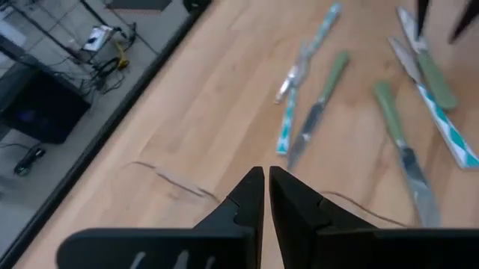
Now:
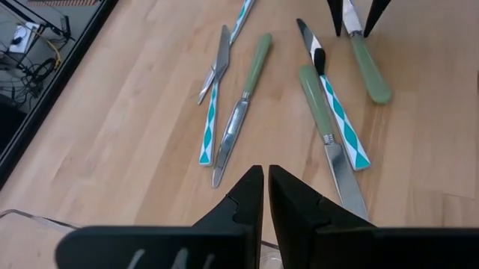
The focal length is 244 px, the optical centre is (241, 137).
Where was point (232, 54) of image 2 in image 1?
[310, 65]
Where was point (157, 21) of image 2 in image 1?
[240, 31]
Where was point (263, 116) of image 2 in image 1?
[337, 120]
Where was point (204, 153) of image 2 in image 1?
[281, 144]
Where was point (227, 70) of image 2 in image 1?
[304, 79]
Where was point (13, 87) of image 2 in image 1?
[83, 79]
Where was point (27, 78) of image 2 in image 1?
[94, 72]
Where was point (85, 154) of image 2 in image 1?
[171, 134]
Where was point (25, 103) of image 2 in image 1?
[89, 94]
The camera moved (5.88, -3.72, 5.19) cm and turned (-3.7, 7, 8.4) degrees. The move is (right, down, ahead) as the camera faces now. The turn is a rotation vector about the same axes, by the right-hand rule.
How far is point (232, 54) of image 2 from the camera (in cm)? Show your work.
Same point in image 1: (310, 65)
Lens distortion: small
With the camera's turn undone = (310, 65) rotated by (3.7, -7, -8.4) degrees = (268, 42)
Disparity in x = 268 - 232 = 36 px
Pixels from centre = 268 - 241 = 27 px
Depth = (focal length * move right - pixels from centre * move ahead) / disparity = (244 * 5.88 - 27 * 5.19) / 36 = (1434.72 - 140.13) / 36 = 1294.59 / 36 = 36.0 cm
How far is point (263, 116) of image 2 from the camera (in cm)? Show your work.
Same point in image 1: (337, 120)
Lens distortion: small
With the camera's turn undone = (337, 120) rotated by (3.7, -7, -8.4) degrees = (300, 94)
Disparity in x = 300 - 263 = 37 px
Pixels from centre = 300 - 241 = 59 px
Depth = (focal length * move right - pixels from centre * move ahead) / disparity = (244 * 5.88 - 59 * 5.19) / 37 = (1434.72 - 306.21) / 37 = 1128.51 / 37 = 30.5 cm
